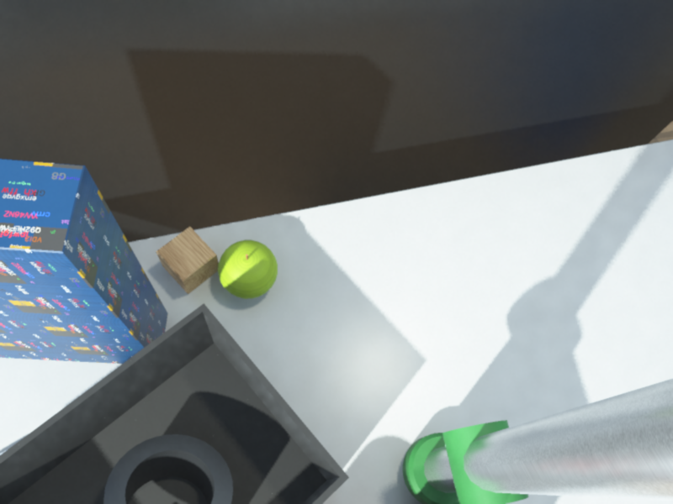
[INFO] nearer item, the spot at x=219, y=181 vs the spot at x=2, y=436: the spot at x=2, y=436
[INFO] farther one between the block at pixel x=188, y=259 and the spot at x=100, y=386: the block at pixel x=188, y=259
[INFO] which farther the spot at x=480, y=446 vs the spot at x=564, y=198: the spot at x=564, y=198
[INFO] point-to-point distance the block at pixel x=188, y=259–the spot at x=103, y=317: 17.5 cm
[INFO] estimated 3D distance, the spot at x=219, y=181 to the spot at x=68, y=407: 52.1 cm
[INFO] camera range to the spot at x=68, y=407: 46.8 cm
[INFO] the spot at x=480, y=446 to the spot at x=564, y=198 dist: 45.2 cm
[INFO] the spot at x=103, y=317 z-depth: 44.0 cm
